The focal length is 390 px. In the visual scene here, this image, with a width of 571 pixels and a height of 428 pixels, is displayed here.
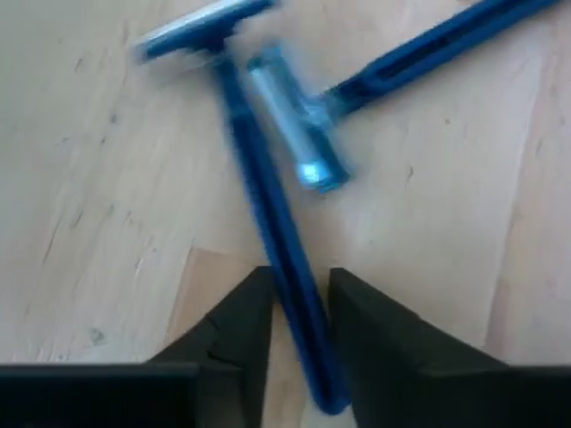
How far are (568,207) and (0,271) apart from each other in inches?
5.46

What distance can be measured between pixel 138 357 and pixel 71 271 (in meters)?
0.03

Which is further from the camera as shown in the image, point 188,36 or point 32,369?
point 188,36

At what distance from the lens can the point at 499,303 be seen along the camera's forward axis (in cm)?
9.0

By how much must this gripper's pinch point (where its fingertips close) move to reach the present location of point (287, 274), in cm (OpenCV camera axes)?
(-0.4, -0.6, -2.1)

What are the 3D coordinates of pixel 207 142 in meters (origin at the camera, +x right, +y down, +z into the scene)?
(-0.019, -0.018, 0.093)

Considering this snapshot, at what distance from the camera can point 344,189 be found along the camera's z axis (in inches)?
3.63

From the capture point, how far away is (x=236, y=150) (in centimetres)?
9.1

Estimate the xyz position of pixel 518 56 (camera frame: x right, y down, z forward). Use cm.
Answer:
(5.4, -3.7, 9.3)

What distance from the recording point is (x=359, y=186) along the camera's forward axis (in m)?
0.09

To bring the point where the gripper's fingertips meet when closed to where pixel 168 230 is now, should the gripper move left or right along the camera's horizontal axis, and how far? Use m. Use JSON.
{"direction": "left", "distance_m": 0.033}

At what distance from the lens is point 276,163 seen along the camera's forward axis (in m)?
0.09

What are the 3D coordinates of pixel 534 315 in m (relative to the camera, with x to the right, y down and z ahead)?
(0.057, 0.023, 0.090)

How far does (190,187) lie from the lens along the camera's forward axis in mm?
93

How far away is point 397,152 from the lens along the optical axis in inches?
3.64

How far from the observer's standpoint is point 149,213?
94 millimetres

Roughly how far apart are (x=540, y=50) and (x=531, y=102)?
1.3cm

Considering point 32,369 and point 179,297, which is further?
point 179,297

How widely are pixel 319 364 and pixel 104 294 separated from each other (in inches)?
2.17

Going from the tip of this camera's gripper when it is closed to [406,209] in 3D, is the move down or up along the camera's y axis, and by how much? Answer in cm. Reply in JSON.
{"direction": "up", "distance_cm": 2.1}

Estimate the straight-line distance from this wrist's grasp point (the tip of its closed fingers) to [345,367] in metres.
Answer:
0.03

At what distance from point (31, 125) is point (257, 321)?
77mm

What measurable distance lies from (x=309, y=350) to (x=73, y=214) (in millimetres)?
67

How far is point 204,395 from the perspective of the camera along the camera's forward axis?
3.6 cm
